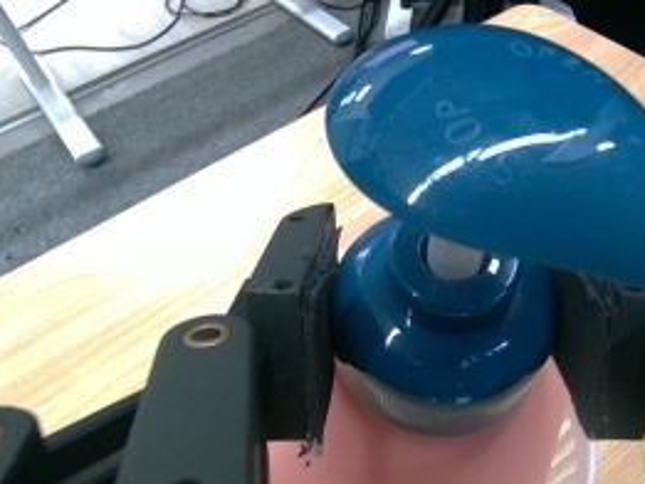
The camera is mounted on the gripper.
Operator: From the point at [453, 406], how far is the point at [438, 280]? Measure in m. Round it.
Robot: 0.02 m
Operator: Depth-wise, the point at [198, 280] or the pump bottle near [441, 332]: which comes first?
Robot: The pump bottle near [441, 332]
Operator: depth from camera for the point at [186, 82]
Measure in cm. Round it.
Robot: 157 cm
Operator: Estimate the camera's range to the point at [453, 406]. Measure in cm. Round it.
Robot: 8 cm
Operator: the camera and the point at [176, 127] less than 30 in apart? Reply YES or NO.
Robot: NO
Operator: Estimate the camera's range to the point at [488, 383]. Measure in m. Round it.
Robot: 0.08 m
